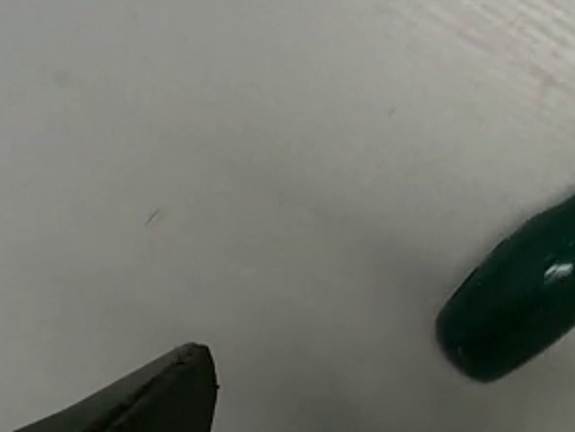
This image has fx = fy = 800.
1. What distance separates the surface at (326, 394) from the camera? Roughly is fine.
25 cm
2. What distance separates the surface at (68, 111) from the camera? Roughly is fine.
25 cm
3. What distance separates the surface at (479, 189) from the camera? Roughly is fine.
23 cm
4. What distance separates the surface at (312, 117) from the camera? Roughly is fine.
24 cm
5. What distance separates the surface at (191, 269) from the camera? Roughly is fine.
25 cm
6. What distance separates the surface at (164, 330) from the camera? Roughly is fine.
26 cm
